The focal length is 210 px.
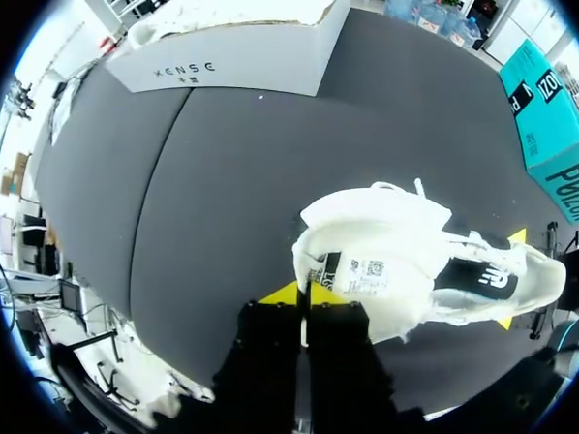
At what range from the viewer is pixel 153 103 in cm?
24.5

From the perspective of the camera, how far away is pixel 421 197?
18.1 centimetres

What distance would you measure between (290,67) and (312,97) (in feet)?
0.166

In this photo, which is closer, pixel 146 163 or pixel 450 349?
pixel 450 349

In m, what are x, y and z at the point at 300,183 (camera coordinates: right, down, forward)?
(0.011, -0.033, 0.199)

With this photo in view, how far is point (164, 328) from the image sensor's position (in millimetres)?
197

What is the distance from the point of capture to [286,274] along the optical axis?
189 mm

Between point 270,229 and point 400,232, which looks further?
point 270,229

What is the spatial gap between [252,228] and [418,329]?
0.693ft

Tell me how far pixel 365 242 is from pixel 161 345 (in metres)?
0.284

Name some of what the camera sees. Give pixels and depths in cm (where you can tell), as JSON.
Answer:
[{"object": "sewn-in label", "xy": [360, 271], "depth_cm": 13.2}, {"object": "white box", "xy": [229, 66], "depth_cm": 18.2}, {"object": "tongue", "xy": [375, 224], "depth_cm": 12.4}, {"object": "dark insole", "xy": [481, 273]}]

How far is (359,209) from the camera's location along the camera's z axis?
0.395 ft

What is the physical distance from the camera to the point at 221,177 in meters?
0.209

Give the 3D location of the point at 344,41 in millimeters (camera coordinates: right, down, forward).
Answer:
(81, -274, 222)

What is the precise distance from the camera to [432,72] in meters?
0.199

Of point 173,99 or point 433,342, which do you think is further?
point 173,99

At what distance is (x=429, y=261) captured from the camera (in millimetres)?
128
